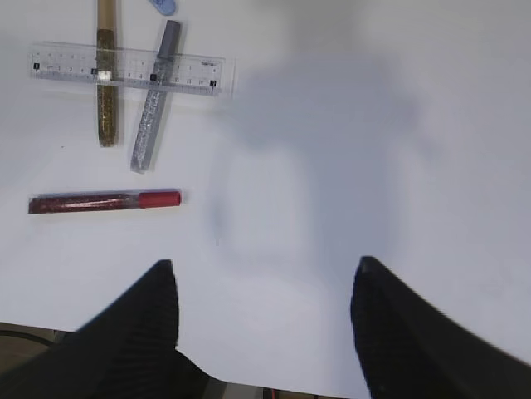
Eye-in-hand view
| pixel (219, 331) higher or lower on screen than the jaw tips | lower |
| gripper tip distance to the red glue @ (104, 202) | 26.5 cm |
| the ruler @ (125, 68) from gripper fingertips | 28.7 cm |
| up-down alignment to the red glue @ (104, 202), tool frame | down 8.5 cm |
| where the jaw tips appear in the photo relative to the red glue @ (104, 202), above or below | below |
